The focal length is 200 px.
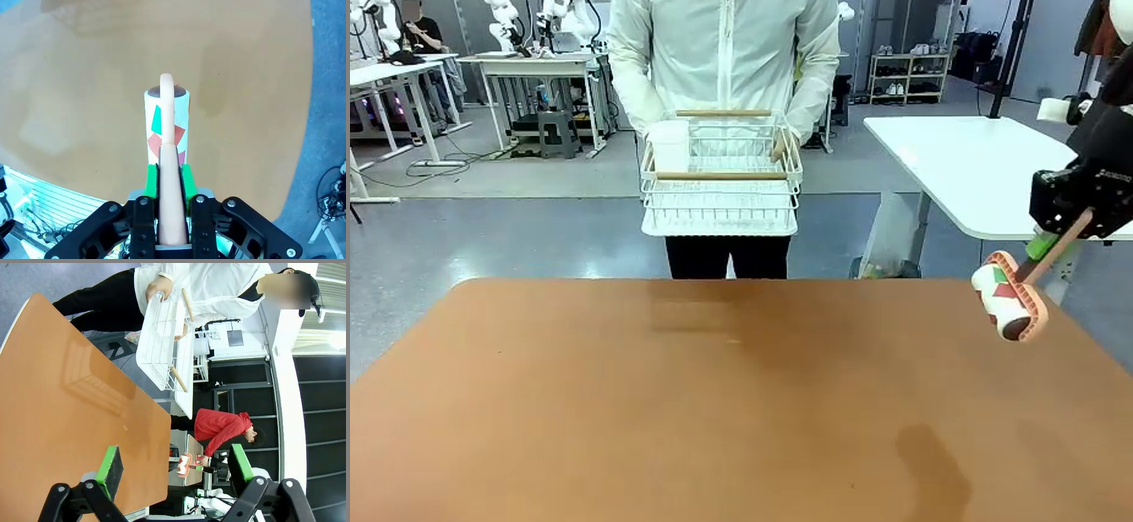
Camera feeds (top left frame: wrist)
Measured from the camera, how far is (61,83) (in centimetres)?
43.1

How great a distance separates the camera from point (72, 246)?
0.241ft

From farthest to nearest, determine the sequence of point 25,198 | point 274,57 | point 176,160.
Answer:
1. point 25,198
2. point 274,57
3. point 176,160

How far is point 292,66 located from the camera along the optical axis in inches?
12.81

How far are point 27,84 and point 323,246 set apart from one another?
2.073m

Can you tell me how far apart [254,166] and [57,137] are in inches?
19.61

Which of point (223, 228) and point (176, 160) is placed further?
point (176, 160)

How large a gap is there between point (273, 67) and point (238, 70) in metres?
0.073

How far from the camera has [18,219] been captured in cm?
62.9

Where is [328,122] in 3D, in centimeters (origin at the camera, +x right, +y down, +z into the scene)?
(90.2, -6.3, 88.1)

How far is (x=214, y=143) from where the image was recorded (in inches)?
15.43

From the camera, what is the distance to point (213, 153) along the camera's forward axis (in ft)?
1.300

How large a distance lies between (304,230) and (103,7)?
5.398 ft

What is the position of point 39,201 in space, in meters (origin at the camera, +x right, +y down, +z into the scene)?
(-0.571, 0.290, 0.659)

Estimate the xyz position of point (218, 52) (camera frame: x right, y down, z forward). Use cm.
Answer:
(8.8, -15.8, 34.9)

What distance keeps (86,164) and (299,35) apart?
1.909ft

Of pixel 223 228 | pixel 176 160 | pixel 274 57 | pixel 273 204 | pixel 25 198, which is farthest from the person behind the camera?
pixel 25 198

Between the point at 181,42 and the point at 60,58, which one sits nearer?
the point at 181,42

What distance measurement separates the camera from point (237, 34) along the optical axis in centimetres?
33.3

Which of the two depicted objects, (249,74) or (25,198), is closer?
(249,74)

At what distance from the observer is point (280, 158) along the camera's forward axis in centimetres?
37.2

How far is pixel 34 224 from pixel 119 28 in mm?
944

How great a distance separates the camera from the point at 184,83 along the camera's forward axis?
377mm
